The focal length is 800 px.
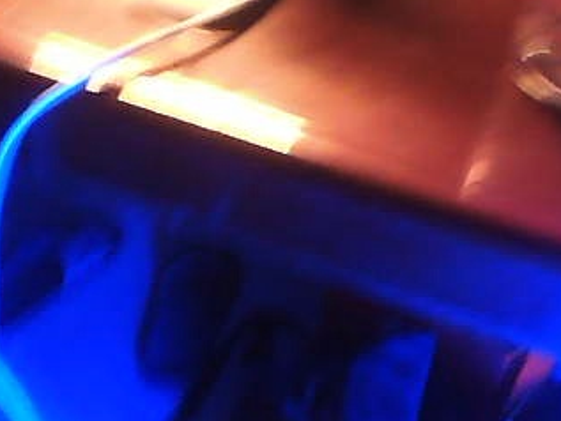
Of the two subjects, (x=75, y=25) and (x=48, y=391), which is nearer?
(x=75, y=25)

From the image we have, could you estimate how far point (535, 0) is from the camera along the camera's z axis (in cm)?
35.5

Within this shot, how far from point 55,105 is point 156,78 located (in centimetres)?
4.4

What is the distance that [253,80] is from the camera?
355 millimetres

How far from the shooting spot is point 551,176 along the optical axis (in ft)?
1.07

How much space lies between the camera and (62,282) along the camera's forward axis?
124.9 centimetres

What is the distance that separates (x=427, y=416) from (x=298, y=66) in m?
0.54

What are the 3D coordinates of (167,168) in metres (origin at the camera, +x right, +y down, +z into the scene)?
(-0.049, -0.018, 0.351)

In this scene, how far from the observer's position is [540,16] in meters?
0.35

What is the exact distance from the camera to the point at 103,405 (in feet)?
3.67

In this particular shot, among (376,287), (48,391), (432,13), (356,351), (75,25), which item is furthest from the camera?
(48,391)

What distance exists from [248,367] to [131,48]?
0.86m

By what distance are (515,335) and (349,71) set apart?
0.452 ft

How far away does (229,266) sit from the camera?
49.71 inches

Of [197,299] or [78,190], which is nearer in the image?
[78,190]

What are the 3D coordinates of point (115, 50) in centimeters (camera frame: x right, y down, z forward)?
(-7.1, -6.9, 34.9)

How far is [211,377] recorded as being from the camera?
1152 millimetres

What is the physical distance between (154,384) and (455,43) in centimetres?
85.9

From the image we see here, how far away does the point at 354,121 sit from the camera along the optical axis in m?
0.34

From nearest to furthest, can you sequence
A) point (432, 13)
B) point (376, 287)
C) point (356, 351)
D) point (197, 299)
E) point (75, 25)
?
point (376, 287), point (75, 25), point (432, 13), point (356, 351), point (197, 299)

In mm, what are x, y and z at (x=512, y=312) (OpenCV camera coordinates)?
(93, 41, 321)

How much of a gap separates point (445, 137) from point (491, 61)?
0.07 meters

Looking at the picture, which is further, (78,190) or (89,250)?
(89,250)
